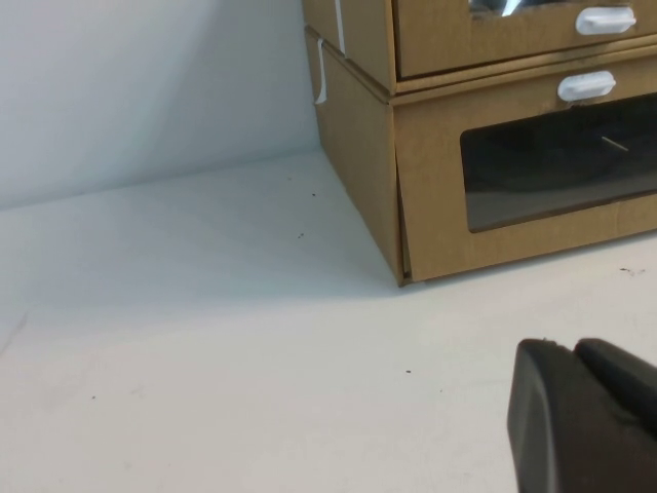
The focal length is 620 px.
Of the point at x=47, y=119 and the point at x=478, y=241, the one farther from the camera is the point at x=47, y=119.
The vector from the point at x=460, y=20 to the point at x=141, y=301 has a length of 31.2 cm.
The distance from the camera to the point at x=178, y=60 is 68.7 cm.
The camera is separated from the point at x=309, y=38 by 66.8 cm.
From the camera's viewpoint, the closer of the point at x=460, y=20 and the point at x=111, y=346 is the point at x=460, y=20.
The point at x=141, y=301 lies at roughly 49.6 cm from the camera.
